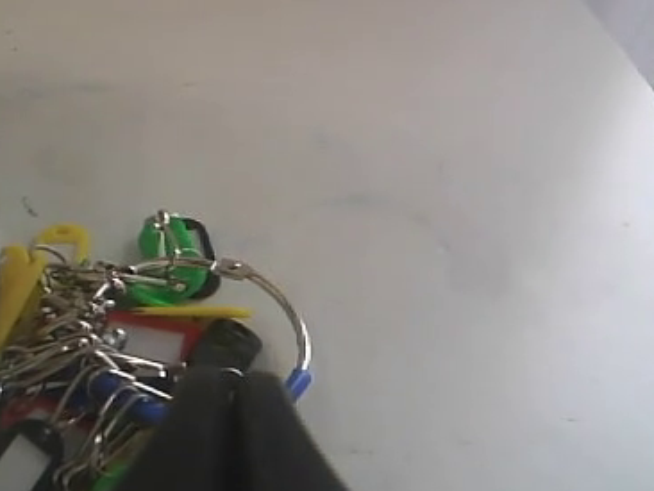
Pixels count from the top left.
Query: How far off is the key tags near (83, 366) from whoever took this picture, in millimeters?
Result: 310 millimeters
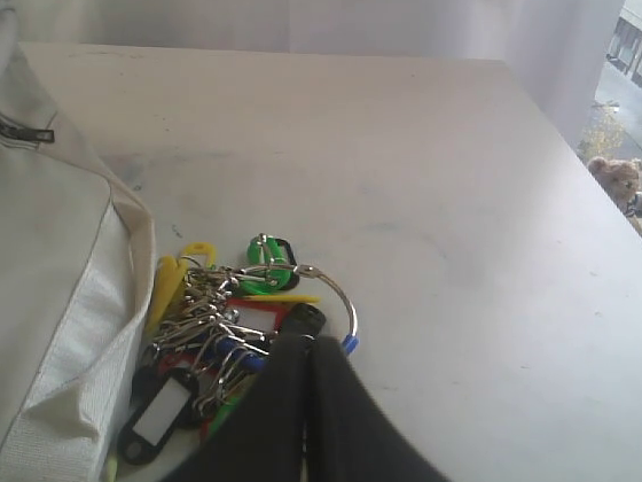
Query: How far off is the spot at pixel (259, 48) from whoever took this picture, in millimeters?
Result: 753 millimeters
